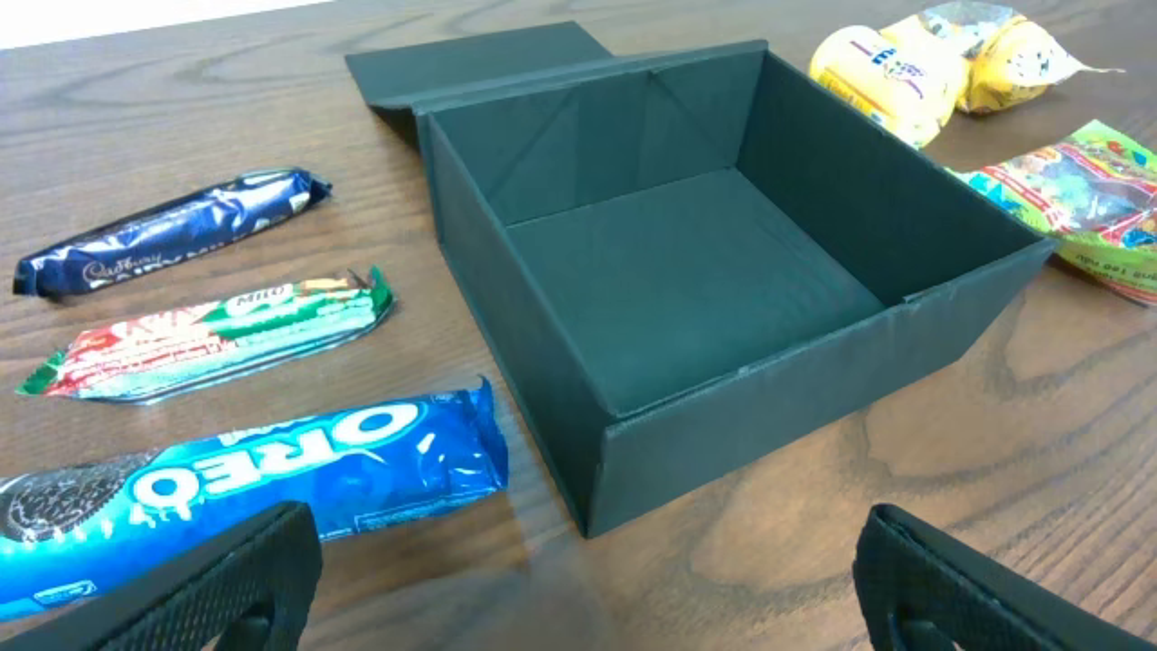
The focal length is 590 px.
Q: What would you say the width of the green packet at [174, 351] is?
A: 3.3 centimeters
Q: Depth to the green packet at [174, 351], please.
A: 23.7 centimeters
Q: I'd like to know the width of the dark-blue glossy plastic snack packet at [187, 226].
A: 2.8 centimeters
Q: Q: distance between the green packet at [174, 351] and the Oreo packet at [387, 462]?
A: 11.4 centimeters
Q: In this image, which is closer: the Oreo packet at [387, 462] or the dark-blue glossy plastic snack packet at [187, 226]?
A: the Oreo packet
